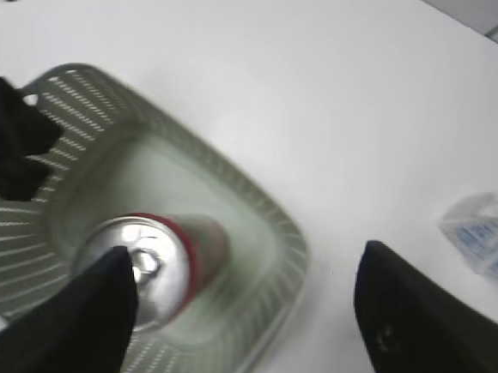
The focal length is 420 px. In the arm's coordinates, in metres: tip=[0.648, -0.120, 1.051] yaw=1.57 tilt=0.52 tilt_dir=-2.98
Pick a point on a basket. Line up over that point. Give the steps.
Basket: pixel (259, 249)
Spot straight below the gripper: (268, 243)
Offset right in the picture ≈ -0.008 m
Offset up in the picture ≈ -0.005 m
Picture right, in the arm's axes = (cos(yaw), sin(yaw)) = (cos(1.57), sin(1.57)) = (0.001, 1.000)
Picture up, in the arm's axes = (-sin(yaw), cos(yaw)) = (-1.000, 0.001)
Move = offset right × picture right + offset up × picture up = -0.008 × (0.001, 1.000) + (-0.005) × (-1.000, 0.001) = (0.005, -0.008) m
New position = tip + move = (0.648, -0.120) + (0.005, -0.008) = (0.653, -0.128) m
Distance to move = √(0.005² + (-0.008)²) = 0.009 m
Lined up before the move (within 0.02 m)? 0.009 < 0.02, so yes
